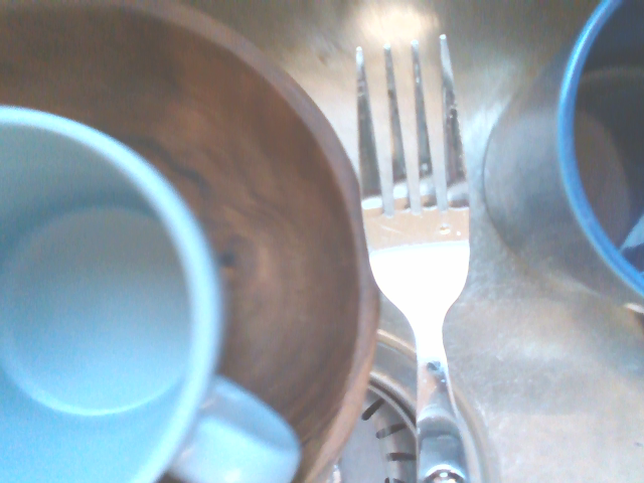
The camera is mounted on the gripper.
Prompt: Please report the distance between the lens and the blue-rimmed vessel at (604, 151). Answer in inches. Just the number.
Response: 9.4

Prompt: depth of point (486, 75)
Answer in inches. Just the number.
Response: 9.5

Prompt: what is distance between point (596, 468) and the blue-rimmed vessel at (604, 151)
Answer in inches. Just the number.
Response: 4.7

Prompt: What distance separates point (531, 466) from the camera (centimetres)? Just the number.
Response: 22.7

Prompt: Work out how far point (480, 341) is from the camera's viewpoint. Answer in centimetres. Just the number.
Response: 23.2

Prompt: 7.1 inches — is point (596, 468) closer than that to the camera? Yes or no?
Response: no

